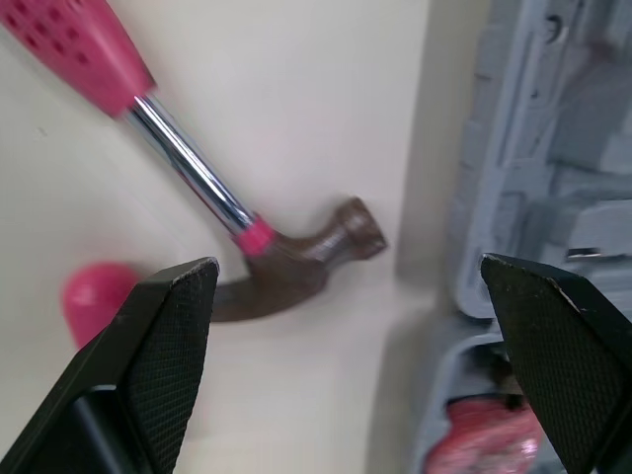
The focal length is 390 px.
What's the distance from my viewpoint to the spot at pixel <366, 207>?
Answer: 12.9 centimetres
Where along the depth axis is the spot at pixel <515, 32>, counting from the camera?
Answer: 9.7 centimetres
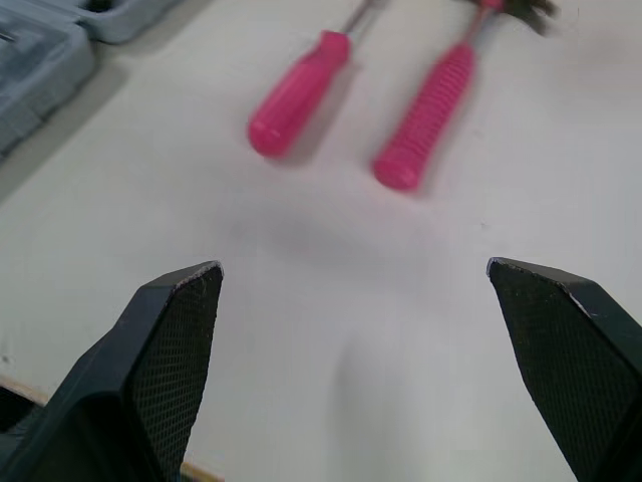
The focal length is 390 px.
What's the distance from my viewpoint to the spot at pixel <572, 454>?
Answer: 7.0 centimetres
Where along the depth axis is the spot at pixel <104, 136>, counting from the camera?
Answer: 19.3 centimetres
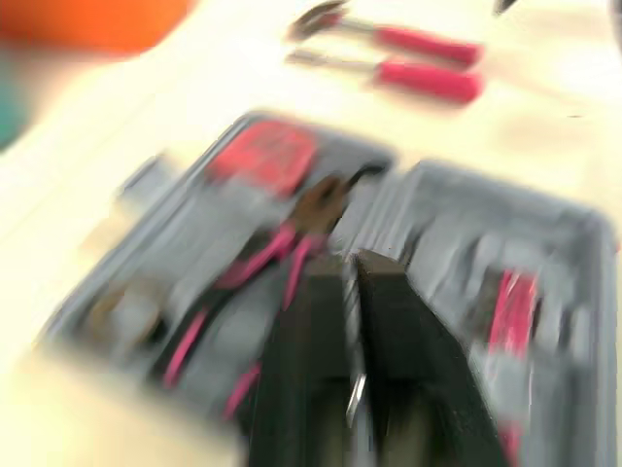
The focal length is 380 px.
What's the distance from my viewpoint to the spot at pixel <23, 372>?
Answer: 18.3 centimetres
Where along the depth axis is the spot at pixel <122, 139>, counting from the camera?
Answer: 28.9 centimetres
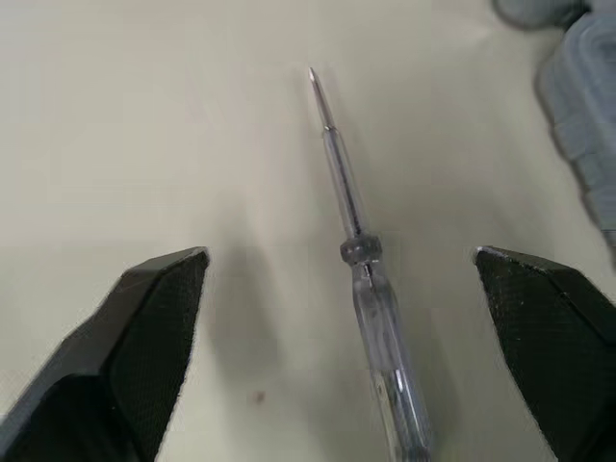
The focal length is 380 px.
What's the distance from my viewpoint to the spot at pixel <184, 204>?
Answer: 12.3 centimetres
Where along the depth axis is the spot at pixel <340, 162>, counting from the camera?
Answer: 12.8 centimetres
